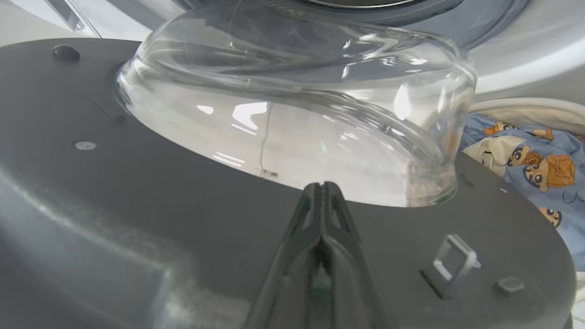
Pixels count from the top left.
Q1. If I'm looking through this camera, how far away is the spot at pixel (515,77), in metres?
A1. 0.27 metres.

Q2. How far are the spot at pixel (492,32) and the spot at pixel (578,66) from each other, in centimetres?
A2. 8 centimetres.

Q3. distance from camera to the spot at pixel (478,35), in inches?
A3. 9 inches.

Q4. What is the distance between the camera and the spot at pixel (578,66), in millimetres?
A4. 212 millimetres.

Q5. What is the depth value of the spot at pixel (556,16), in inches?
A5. 7 inches.

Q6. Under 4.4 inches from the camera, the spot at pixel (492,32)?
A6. No.

